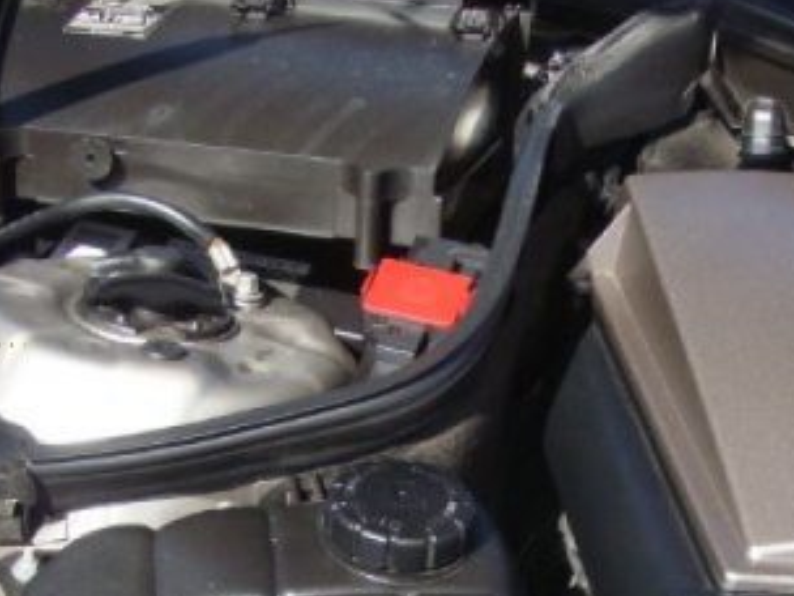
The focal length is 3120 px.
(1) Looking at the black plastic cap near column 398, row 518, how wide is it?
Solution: 0.07 m or so.
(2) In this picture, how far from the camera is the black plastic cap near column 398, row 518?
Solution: Roughly 1.55 m.
